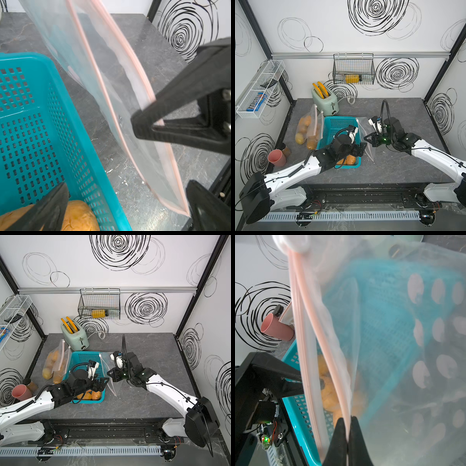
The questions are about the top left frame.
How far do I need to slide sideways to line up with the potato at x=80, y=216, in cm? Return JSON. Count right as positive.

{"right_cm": -6.3}

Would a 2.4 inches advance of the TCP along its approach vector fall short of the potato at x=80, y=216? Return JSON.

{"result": false}

